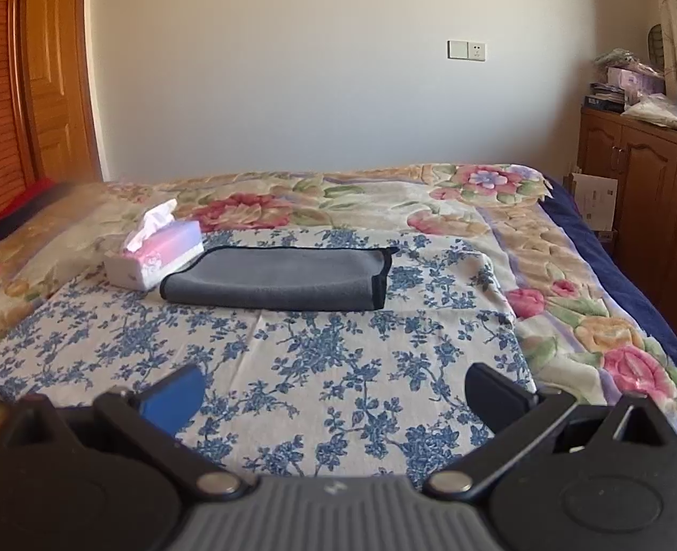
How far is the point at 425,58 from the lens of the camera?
1.466 m

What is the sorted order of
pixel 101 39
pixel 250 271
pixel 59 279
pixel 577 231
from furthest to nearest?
pixel 101 39, pixel 577 231, pixel 59 279, pixel 250 271

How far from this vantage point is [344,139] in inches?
66.09

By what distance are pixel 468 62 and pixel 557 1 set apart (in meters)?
0.552

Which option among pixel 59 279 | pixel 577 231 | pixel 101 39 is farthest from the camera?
pixel 101 39

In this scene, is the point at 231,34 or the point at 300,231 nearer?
the point at 300,231

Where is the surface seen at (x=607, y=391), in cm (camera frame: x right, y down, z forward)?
(28.0, 12.1, 33.0)

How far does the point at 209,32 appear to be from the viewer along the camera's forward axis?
148.8 centimetres

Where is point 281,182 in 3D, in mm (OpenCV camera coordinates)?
(-145, -239, 995)

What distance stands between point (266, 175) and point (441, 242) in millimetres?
594

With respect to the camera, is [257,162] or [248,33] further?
[257,162]

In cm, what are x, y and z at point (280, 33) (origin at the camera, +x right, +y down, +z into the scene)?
(-24.9, -104.5, 147.6)

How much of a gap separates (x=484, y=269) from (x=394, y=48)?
1344 millimetres

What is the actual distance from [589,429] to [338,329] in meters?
0.353

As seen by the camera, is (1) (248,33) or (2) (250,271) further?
(1) (248,33)

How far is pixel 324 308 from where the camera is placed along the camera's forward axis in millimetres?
447

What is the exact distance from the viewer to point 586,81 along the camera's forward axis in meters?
1.373

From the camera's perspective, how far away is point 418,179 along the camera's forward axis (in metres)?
0.963

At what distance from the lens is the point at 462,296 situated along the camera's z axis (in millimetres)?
472

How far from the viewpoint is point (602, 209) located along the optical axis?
1.282 m

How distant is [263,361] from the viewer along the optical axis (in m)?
0.376

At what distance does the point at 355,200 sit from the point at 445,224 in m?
0.246

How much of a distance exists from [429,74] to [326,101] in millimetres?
462
